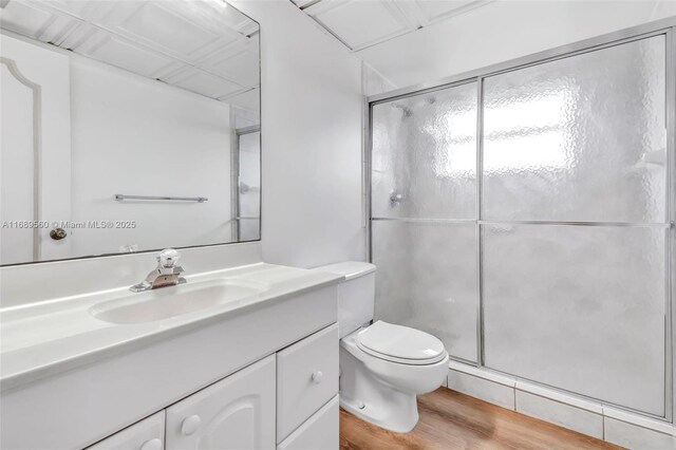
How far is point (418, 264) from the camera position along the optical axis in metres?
2.11

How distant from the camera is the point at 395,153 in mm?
2207

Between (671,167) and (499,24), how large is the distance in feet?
3.63

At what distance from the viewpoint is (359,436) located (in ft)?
4.99

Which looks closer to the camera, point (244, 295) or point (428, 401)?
point (244, 295)

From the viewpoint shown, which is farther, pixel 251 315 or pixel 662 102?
pixel 662 102

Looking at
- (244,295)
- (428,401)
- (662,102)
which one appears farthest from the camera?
(428,401)

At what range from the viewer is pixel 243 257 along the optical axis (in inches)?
54.8

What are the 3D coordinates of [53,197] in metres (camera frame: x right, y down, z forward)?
(-0.79, -0.08, 0.89)

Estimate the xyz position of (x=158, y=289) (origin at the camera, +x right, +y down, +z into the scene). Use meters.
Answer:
(-0.56, 0.20, 0.99)

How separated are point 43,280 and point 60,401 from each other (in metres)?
0.51

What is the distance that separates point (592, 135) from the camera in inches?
60.8

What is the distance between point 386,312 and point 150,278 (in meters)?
1.61

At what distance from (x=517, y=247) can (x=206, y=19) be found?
186cm

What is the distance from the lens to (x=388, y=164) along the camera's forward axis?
7.32 feet

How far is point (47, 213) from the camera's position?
0.88 metres

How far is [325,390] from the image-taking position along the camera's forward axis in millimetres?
1092

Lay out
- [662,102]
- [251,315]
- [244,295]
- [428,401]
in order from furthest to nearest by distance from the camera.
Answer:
[428,401] → [662,102] → [244,295] → [251,315]

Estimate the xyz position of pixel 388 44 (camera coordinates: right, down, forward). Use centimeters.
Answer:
(32, -114, 201)

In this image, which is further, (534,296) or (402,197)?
(402,197)

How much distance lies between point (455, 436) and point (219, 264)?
4.48 feet

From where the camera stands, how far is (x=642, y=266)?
145 cm

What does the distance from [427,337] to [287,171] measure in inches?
43.4
